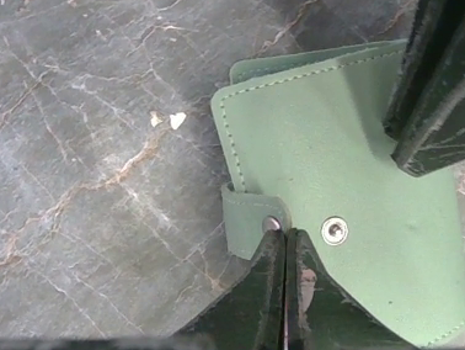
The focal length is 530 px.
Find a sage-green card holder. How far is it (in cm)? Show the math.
Pixel: (319, 179)
Edges: (225, 218), (454, 187)
Span in the image = sqrt((454 - 225)^2 + (218 - 187)^2) = 231 px
Physical span: about 7.9 cm
Distance = focal length * physical span / span in the image = 530 * 7.9 / 231 = 18.1 cm
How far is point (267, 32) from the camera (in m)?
0.187
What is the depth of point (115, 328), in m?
0.195
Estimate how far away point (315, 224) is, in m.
0.170
